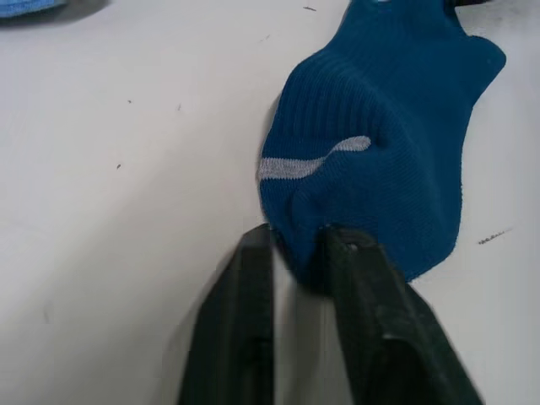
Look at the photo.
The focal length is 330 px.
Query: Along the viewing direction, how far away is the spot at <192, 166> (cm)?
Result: That's 11 cm.
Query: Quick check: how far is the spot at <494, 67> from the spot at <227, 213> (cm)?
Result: About 17 cm.
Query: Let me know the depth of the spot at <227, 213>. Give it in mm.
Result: The camera is 101 mm from the spot at <227, 213>.
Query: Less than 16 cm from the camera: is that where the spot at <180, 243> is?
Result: Yes.
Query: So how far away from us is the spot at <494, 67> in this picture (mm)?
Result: It's roughly 178 mm from the lens.
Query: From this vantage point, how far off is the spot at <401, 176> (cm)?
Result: Close to 10 cm.
